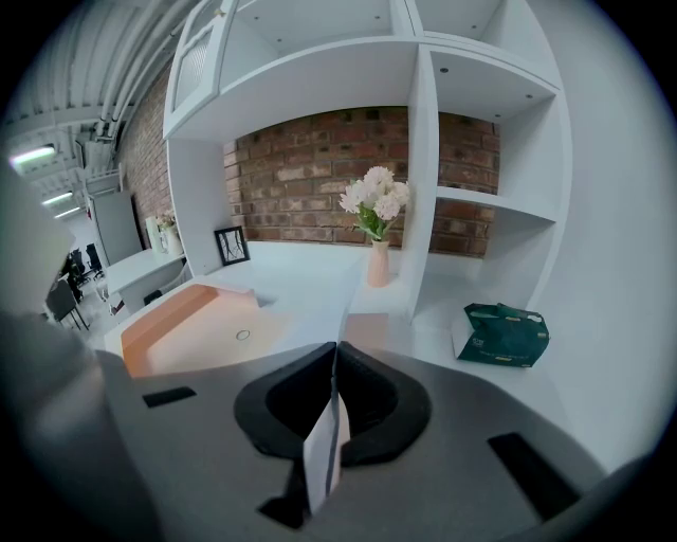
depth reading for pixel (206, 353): 23.1 cm
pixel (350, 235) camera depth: 58.7 cm
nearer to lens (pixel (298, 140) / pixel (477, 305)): pixel (477, 305)
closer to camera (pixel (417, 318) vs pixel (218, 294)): pixel (417, 318)
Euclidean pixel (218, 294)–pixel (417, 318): 52.6 cm
